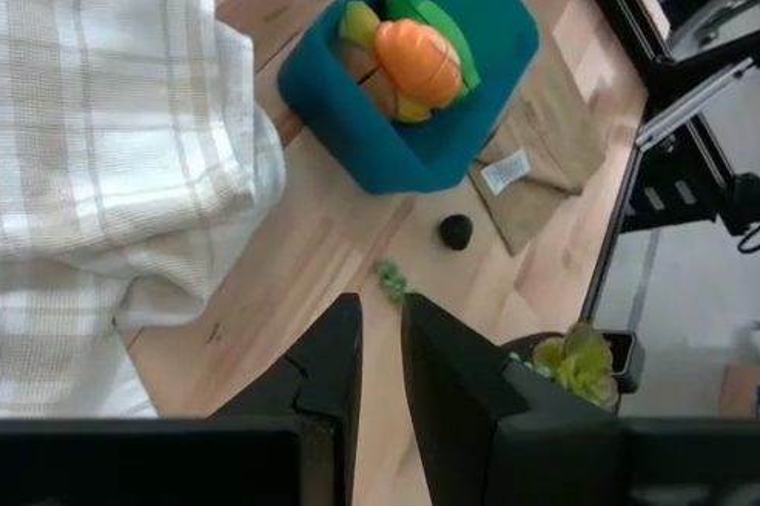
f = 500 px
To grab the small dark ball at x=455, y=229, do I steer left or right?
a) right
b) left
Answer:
a
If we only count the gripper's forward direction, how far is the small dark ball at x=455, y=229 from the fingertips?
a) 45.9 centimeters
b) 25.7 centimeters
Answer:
b
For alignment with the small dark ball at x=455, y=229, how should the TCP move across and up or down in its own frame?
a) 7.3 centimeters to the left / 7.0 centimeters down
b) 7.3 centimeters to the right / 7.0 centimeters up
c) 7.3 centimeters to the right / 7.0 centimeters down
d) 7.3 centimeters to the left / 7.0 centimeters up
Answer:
c
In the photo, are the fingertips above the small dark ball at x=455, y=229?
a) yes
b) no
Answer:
b
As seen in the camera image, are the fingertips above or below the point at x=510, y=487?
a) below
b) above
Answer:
b
